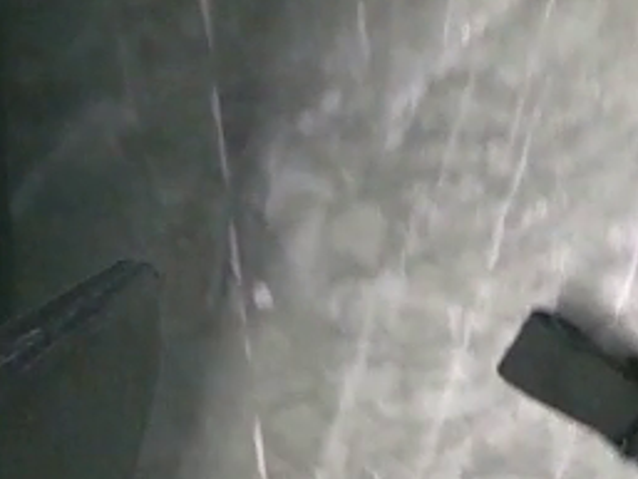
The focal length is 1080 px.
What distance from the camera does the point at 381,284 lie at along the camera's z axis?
0.961 ft

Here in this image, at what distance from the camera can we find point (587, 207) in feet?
0.817

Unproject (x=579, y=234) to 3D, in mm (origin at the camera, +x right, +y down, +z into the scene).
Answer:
(62, -1, 252)

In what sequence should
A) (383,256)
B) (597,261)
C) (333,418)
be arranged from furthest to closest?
(333,418)
(383,256)
(597,261)

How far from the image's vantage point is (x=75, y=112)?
1.150 feet

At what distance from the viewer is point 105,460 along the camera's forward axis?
13.3 cm

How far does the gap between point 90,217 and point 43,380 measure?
250mm

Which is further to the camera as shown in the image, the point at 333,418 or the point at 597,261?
the point at 333,418

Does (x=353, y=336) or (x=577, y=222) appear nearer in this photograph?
(x=577, y=222)

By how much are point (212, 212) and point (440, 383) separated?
86 millimetres

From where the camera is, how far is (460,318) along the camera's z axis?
28.0 centimetres

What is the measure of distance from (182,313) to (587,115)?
6.04 inches

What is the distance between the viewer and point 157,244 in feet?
1.126

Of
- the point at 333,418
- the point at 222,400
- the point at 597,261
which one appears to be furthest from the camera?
the point at 222,400

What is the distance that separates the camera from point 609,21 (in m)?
0.233

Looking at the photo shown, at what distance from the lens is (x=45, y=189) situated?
1.210 ft

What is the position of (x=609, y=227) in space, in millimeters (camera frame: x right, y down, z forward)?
(68, -3, 247)

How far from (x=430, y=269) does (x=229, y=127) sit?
74mm

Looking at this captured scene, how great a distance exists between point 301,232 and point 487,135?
68 millimetres

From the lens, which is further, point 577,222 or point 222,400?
point 222,400

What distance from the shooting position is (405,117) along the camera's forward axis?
0.897 feet

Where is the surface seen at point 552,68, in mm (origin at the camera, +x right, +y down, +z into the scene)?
(55, -40, 244)

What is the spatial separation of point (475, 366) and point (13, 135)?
0.181 meters
